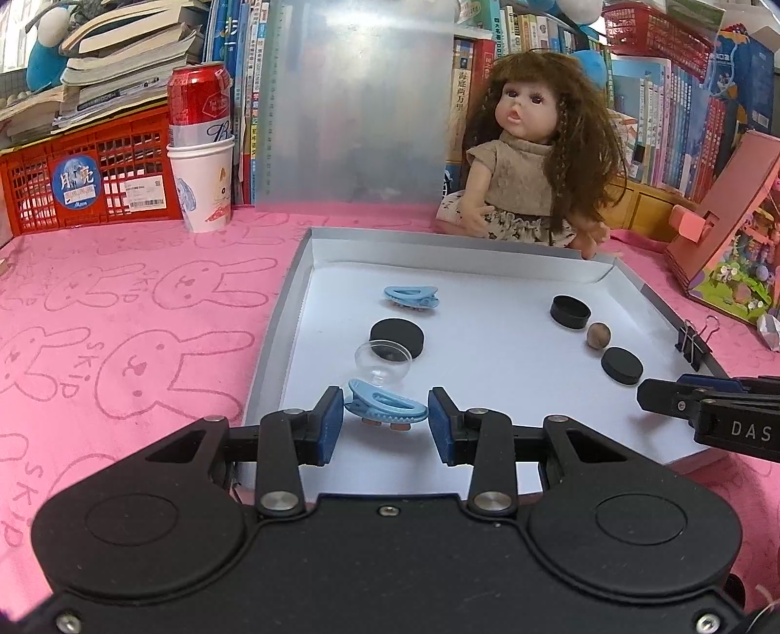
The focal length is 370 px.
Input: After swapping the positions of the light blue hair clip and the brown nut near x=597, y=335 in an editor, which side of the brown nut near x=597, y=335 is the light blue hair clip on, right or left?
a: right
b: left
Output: a
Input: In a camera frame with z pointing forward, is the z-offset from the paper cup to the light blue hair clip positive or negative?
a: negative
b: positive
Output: a
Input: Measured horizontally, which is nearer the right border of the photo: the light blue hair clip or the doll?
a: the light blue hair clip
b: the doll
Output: b
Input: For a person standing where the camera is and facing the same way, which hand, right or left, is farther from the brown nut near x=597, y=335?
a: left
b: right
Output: a
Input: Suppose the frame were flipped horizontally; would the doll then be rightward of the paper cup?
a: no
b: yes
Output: a
